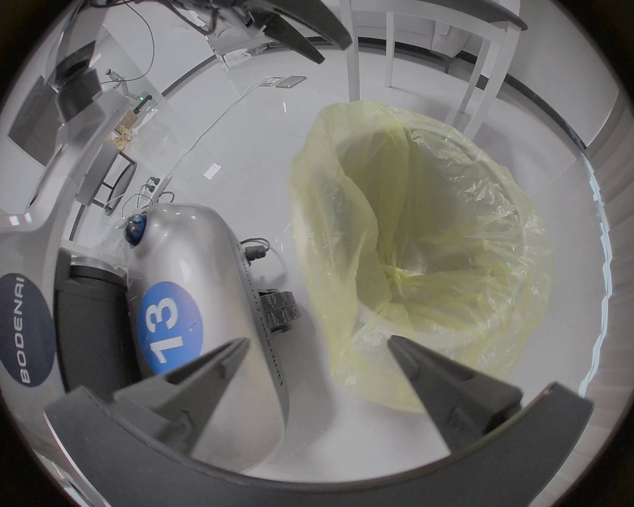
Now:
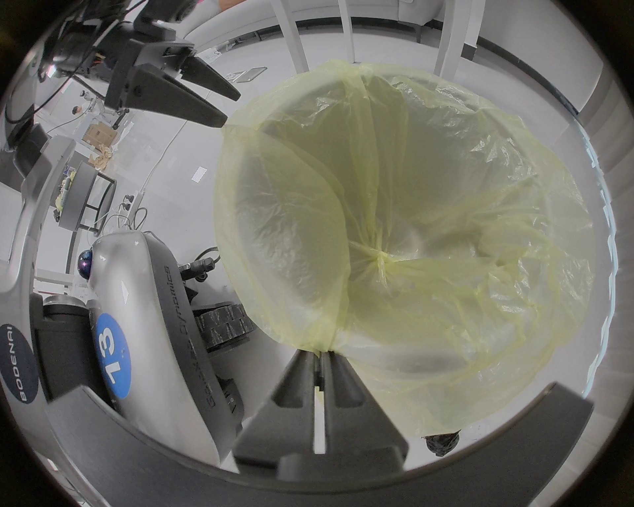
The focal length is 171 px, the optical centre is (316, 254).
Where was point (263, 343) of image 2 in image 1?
[299, 333]
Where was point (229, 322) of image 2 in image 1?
[284, 306]
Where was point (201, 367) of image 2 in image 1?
[271, 345]
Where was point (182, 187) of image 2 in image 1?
[218, 178]
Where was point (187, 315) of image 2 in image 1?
[256, 293]
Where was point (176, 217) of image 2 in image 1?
[209, 205]
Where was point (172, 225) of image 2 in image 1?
hidden
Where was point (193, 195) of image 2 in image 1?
[230, 186]
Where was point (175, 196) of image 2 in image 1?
[208, 185]
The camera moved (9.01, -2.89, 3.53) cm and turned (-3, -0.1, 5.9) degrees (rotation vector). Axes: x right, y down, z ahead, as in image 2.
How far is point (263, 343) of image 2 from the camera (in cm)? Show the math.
Same point in image 1: (299, 333)
Lens distortion: too large to triangulate
Depth by eye ≈ 32.1 cm
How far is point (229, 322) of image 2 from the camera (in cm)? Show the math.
Same point in image 1: (284, 306)
Lens distortion: too large to triangulate
Depth by eye ≈ 23.5 cm
